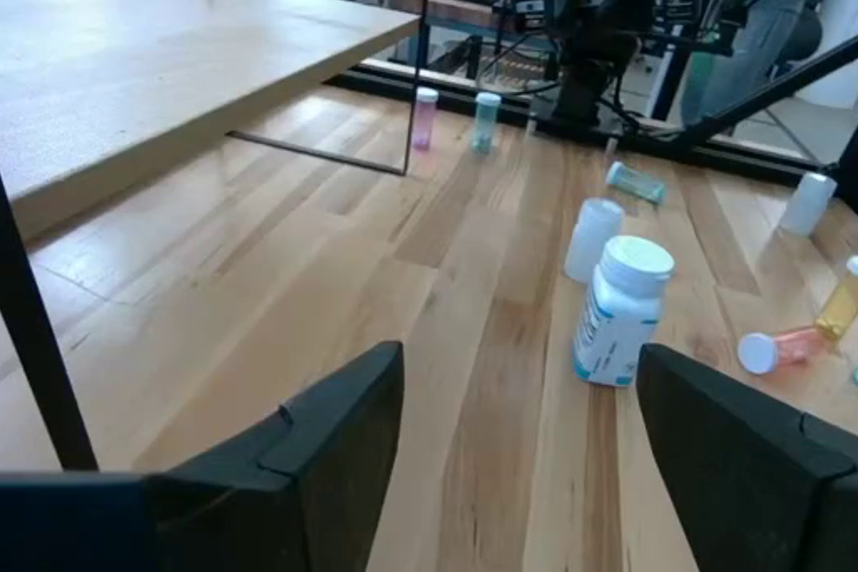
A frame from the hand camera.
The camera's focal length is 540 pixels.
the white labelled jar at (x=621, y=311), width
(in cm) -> About 4 centimeters
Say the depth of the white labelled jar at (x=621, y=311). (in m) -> About 0.30 meters
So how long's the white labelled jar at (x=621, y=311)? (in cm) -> About 9 centimeters
